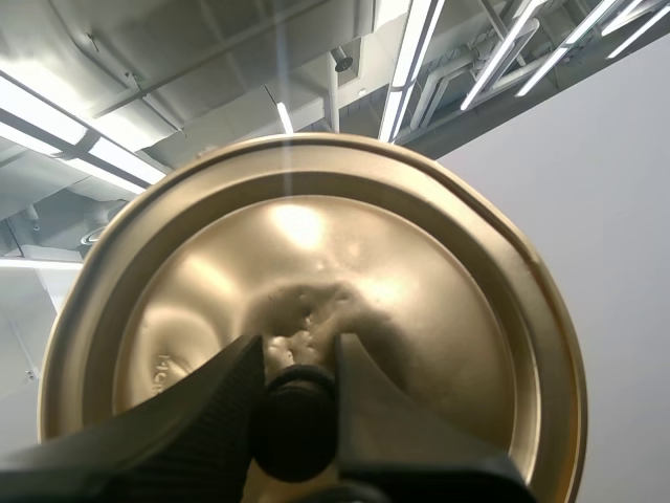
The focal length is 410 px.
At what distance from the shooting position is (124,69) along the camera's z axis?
438mm

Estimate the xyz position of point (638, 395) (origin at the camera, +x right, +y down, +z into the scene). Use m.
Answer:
(0.238, 0.117, 0.325)

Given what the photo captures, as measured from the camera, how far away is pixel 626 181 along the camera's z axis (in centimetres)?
31.2

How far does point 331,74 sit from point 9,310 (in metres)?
0.762

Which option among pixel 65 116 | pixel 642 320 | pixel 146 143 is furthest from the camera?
pixel 146 143

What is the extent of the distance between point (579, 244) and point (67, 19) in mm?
502

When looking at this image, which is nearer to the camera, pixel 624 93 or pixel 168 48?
pixel 624 93

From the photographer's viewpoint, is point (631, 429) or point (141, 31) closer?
point (631, 429)

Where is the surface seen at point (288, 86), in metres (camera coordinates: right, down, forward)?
(-0.070, -0.213, 0.527)

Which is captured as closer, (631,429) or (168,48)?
(631,429)

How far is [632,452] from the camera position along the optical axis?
0.336 m

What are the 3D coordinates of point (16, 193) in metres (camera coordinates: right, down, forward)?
(-0.420, -0.073, 0.518)

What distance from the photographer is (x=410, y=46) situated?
0.436 metres

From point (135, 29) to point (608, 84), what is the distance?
1.440 feet

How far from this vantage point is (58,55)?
40.7cm

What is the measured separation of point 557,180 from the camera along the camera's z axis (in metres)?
0.321

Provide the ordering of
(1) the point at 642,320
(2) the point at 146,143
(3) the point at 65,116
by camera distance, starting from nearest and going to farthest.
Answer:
1. (1) the point at 642,320
2. (3) the point at 65,116
3. (2) the point at 146,143

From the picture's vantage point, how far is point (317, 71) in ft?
1.723

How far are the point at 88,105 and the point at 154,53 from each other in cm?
10.2

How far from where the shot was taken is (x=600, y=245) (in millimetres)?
316

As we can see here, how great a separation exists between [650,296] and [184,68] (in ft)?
1.658

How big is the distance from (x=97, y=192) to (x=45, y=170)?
0.254 feet

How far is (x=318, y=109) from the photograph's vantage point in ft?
1.868
